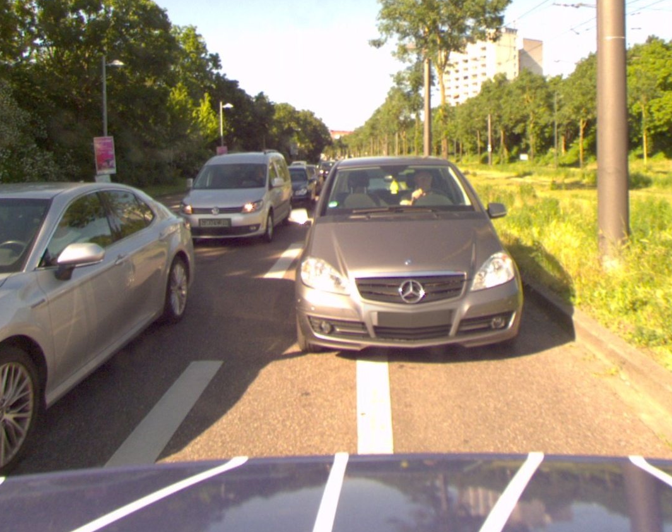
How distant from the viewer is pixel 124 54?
96.6ft

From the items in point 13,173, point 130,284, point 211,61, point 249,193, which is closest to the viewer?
point 130,284

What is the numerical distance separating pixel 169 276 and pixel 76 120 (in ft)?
84.4

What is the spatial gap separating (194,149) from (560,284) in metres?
43.8

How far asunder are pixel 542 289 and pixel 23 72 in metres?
28.1

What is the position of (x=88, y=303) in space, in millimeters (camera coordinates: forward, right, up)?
(4008, -1674, -235)

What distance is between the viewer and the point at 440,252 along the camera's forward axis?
14.9 feet

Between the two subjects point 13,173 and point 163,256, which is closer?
point 163,256

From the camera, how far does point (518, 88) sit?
1929 inches

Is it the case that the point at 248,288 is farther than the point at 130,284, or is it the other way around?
the point at 248,288

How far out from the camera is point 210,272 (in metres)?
9.21

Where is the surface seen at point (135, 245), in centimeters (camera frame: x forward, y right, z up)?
(503, -173, 19)

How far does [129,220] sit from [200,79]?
5244cm

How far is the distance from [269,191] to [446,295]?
7.82m

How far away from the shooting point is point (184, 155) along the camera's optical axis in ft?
151

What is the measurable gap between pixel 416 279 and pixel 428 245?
1.58 ft

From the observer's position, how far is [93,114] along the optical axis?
29.3 metres

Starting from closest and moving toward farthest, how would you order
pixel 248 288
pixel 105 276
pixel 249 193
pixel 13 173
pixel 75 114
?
pixel 105 276 < pixel 248 288 < pixel 249 193 < pixel 13 173 < pixel 75 114

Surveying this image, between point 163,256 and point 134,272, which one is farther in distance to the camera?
point 163,256

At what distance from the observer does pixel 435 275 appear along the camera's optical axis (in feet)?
13.9

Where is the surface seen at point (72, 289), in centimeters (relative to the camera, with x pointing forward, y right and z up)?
(361, -161, -12)

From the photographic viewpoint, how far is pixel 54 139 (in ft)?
106

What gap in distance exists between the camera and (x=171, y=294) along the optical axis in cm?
572
